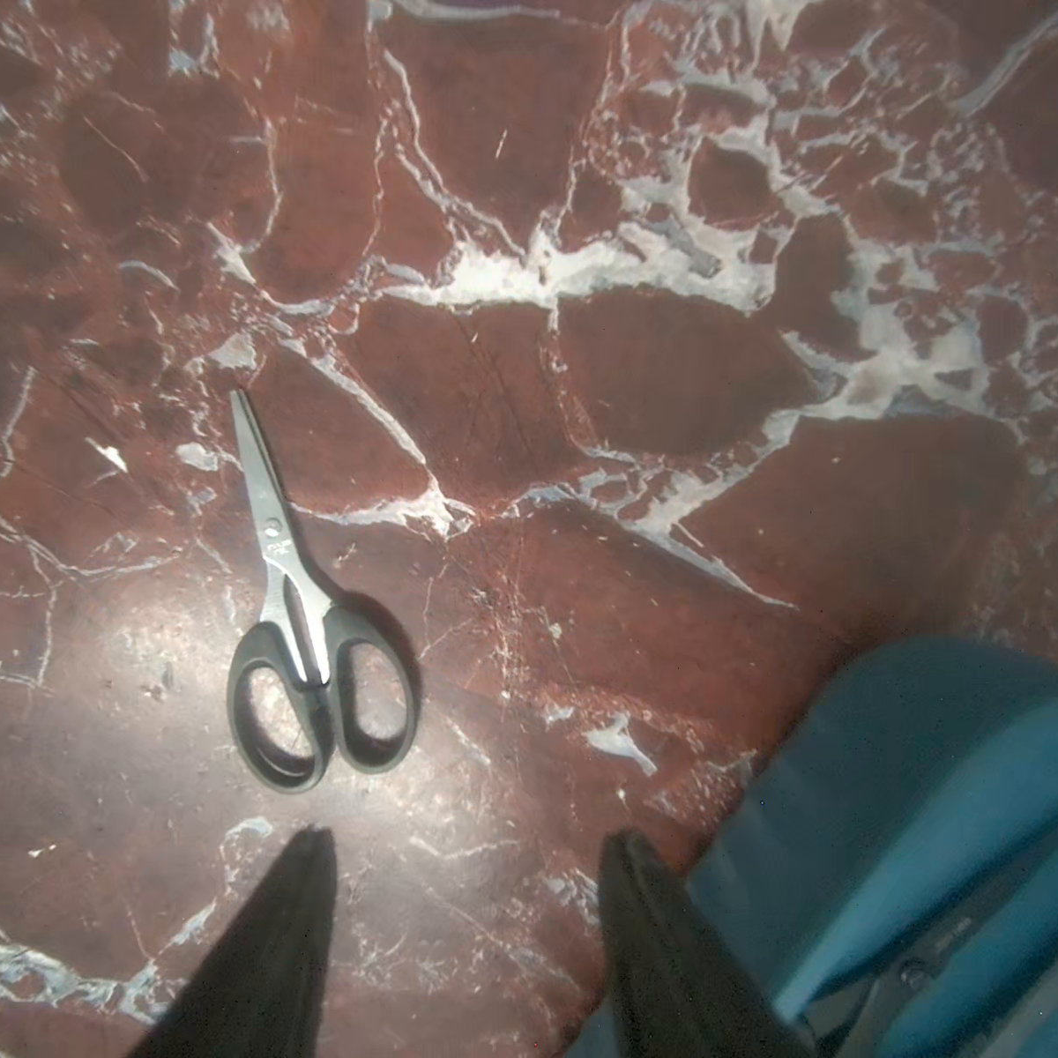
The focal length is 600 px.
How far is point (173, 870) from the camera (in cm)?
20.1
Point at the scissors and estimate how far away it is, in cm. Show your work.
Position in the image: (304, 644)
Edge pixels: (245, 396), (332, 747)
Size in pixels = √((332 - 245)² + (747 - 396)²) = 362 px
Physical size ≈ 10.6 cm
Distance = focal length · physical size / size in pixels = 600 · 10.6 / 362 = 17.6 cm
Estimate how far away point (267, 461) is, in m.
0.180
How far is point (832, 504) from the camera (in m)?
0.180
